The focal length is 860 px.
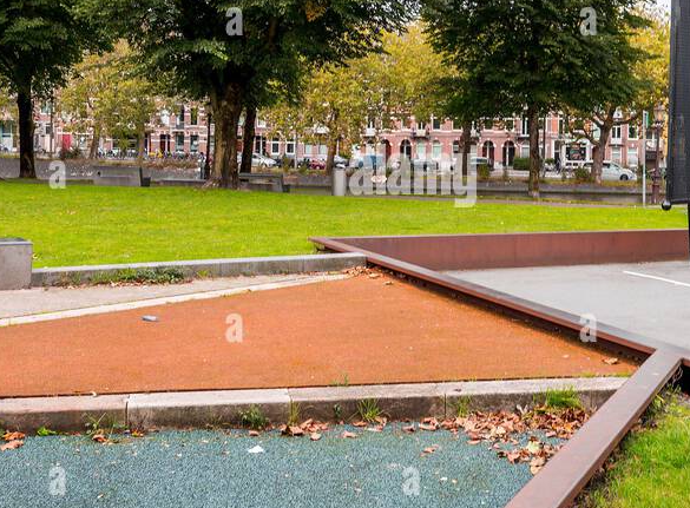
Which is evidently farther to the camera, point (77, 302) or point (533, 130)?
point (533, 130)

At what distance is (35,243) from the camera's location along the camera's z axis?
15.4 m

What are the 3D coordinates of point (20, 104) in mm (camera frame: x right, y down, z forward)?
(-14740, -6880, 40643)

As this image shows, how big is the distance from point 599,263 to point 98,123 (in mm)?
58574

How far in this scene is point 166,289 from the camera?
38.6ft

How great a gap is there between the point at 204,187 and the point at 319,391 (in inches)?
1033

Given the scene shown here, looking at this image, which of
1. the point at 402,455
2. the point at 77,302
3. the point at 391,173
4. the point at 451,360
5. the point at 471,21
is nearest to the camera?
the point at 402,455

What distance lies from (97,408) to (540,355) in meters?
3.88

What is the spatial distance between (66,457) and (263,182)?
30.6 m

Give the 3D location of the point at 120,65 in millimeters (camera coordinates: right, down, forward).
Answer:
(-8348, -7109, 33035)

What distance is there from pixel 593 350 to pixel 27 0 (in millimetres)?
28468

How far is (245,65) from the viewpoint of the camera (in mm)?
30361

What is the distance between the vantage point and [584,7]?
36.1m

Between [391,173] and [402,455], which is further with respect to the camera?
[391,173]

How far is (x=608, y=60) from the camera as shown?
1444 inches

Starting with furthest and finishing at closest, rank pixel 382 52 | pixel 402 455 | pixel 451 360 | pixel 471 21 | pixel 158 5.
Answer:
pixel 471 21
pixel 382 52
pixel 158 5
pixel 451 360
pixel 402 455

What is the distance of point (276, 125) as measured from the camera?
2516 inches

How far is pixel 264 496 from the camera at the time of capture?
4873 mm

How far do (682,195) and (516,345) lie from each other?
8.60 metres

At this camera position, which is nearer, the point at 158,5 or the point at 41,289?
the point at 41,289

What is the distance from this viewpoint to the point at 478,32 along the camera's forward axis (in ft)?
125

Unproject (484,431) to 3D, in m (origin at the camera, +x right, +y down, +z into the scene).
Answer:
(0.98, 1.24, 6.00)

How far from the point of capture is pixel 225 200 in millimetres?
25353
